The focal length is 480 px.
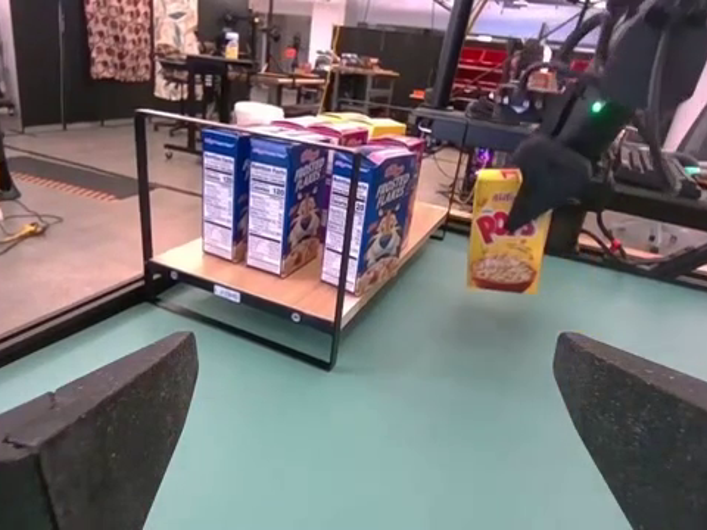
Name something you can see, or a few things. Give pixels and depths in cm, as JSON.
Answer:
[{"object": "yellow cereal box", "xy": [505, 233], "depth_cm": 46.7}]

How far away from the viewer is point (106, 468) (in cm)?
7.1

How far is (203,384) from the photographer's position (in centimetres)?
34.8

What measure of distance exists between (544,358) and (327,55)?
4.608 m

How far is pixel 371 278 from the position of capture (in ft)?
1.450

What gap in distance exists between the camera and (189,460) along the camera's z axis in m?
0.283

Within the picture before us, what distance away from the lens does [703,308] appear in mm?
601

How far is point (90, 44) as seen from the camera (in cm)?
419.5

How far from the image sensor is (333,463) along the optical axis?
296 millimetres

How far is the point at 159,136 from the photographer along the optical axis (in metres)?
4.782

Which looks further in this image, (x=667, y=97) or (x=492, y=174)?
(x=492, y=174)

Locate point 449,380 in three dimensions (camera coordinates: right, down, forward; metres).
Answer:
(0.079, 0.095, 0.394)

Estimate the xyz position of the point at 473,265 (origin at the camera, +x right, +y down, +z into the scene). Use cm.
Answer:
(12.1, 0.1, 48.9)

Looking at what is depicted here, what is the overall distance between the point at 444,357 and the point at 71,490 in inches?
15.06

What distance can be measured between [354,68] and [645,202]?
156.85 inches

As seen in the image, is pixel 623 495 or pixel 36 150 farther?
pixel 36 150

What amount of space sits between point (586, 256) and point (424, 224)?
0.257 metres

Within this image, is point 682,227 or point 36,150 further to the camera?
point 36,150
